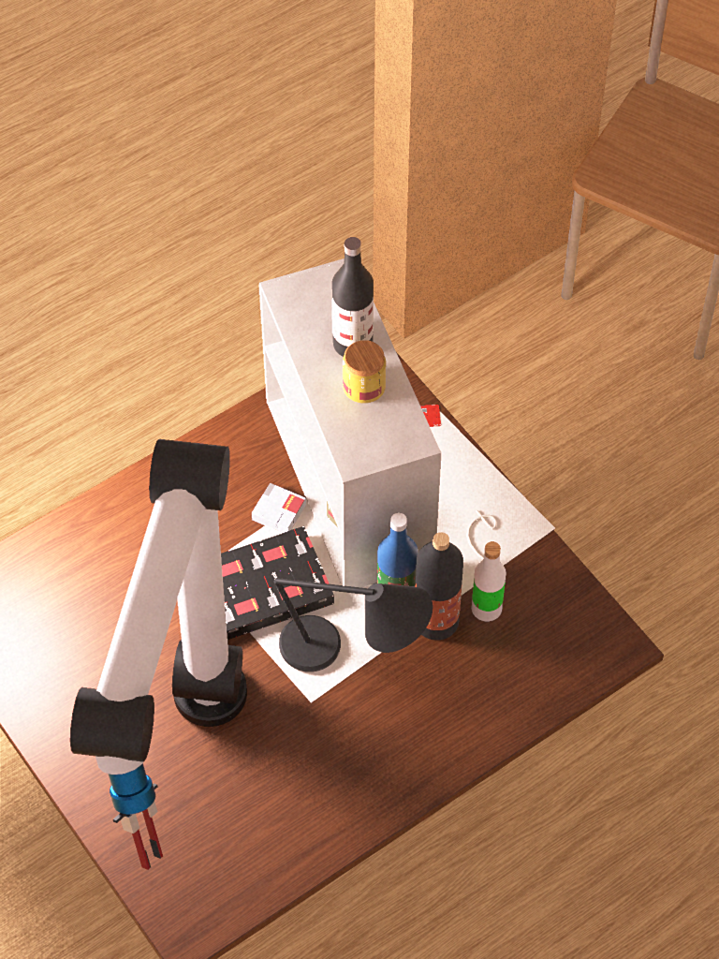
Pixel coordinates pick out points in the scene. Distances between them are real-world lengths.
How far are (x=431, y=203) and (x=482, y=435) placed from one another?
0.618m

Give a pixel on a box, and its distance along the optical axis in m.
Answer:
(278, 509), 4.468 m

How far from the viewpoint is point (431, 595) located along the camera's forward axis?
13.764 ft

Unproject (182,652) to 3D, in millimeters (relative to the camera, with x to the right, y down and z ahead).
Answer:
(-330, 322, 4162)

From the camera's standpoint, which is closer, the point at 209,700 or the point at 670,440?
the point at 209,700

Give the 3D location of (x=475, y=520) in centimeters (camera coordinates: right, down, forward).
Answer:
(23.2, 8.2, 447.9)

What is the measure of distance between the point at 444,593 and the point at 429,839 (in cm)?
102.4

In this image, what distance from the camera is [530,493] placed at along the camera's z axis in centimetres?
550.4

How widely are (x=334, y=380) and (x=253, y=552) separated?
43.4 cm

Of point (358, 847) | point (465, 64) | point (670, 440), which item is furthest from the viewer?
point (670, 440)

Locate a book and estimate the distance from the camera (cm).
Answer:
[258, 586], 436.4 cm

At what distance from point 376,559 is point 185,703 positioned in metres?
0.463

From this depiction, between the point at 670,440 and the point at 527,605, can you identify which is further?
the point at 670,440

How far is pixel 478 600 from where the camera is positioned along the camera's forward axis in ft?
14.134

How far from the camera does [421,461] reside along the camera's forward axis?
160.89 inches

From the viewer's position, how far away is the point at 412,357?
572.1cm

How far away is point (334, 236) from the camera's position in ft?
19.455

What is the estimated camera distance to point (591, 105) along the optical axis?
5474 millimetres

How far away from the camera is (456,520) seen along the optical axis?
448.6 centimetres
